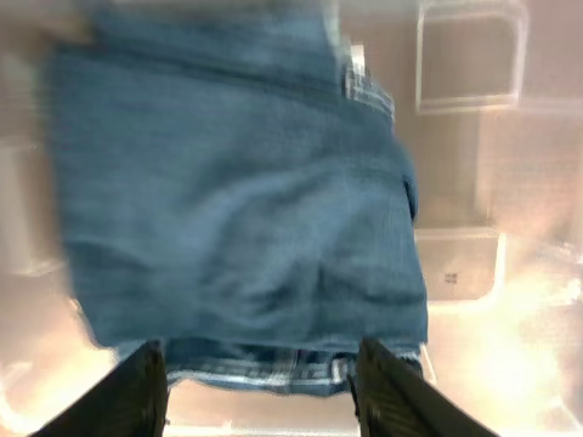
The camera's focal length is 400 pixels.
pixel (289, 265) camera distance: 0.24 m.
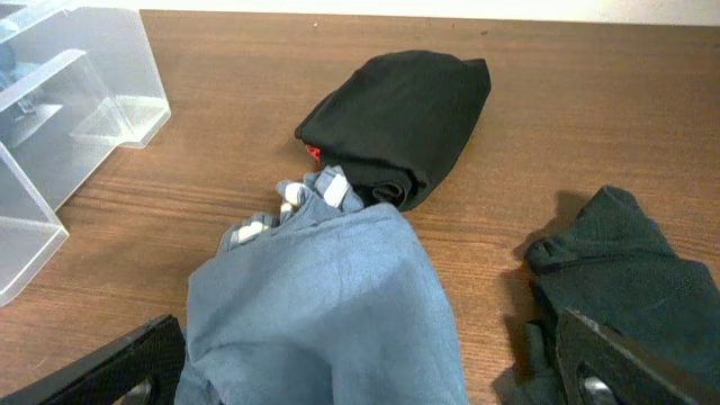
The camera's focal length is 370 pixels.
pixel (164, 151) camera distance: 0.35 m.
